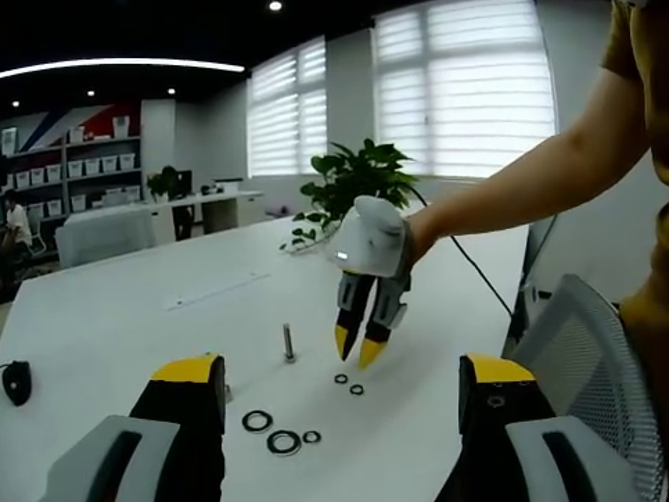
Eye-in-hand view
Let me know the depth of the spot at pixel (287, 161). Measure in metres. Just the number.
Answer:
3.72
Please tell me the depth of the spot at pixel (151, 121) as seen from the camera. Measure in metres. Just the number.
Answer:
3.82
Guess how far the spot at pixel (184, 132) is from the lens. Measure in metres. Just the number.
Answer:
4.54
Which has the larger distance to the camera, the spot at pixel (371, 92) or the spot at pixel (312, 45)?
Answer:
spot at pixel (312, 45)
